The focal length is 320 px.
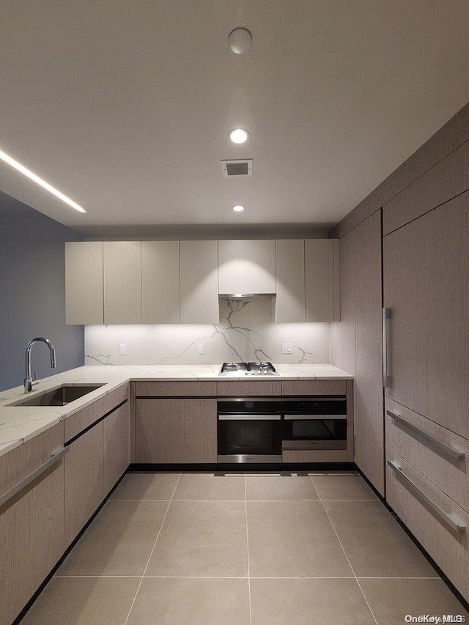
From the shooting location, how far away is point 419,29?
115cm

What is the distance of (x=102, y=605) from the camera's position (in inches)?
65.1

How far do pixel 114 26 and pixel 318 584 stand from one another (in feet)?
8.90

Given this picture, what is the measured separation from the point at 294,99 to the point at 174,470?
10.1 ft

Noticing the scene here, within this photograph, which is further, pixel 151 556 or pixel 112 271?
pixel 112 271

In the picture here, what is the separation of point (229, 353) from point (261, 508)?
167cm

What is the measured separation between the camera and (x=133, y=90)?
4.72 ft

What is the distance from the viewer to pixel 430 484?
1874 millimetres

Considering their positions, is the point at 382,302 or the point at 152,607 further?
the point at 382,302

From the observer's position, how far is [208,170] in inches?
87.9

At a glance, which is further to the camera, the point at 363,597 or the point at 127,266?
the point at 127,266

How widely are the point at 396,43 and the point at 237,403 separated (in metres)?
2.73

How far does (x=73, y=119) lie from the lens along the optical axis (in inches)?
64.4

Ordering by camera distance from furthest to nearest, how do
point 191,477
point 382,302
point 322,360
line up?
point 322,360
point 191,477
point 382,302

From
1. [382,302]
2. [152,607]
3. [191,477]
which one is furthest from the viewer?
[191,477]

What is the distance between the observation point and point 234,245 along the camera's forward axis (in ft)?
11.3

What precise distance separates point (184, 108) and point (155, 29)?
0.43 m

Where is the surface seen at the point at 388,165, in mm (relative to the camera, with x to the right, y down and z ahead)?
(1035, -993, 2188)

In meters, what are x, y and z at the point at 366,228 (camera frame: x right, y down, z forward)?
(1.12, -0.71, 2.77)

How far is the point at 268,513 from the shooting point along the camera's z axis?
7.96 feet

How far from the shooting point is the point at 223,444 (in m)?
3.09

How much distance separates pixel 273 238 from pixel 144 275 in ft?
5.02

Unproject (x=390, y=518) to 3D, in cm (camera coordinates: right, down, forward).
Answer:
(114, 151, 237)
